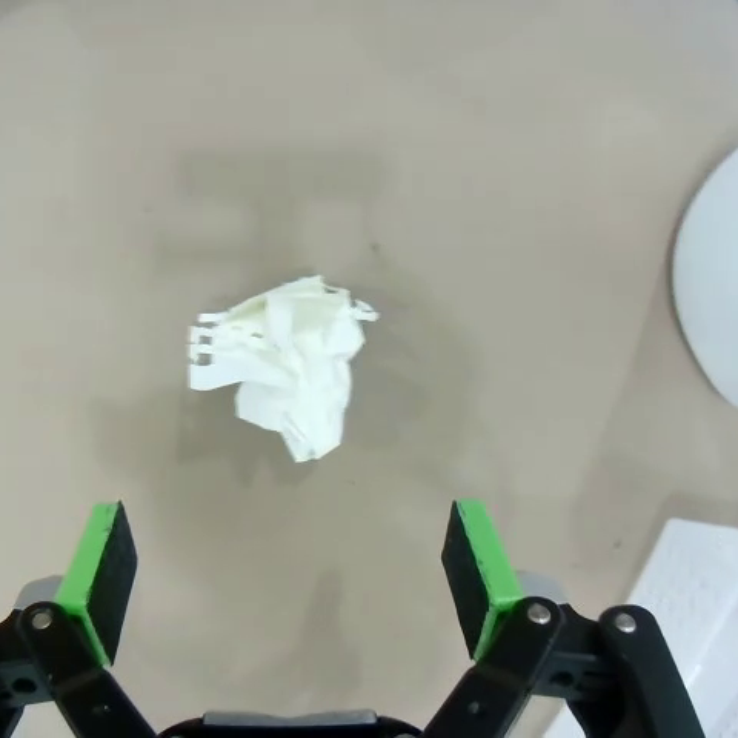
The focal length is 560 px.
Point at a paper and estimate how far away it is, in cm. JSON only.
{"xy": [285, 345], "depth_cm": 19.1}
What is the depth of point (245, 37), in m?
0.185
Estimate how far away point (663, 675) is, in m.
0.075
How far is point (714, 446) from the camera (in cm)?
25.0
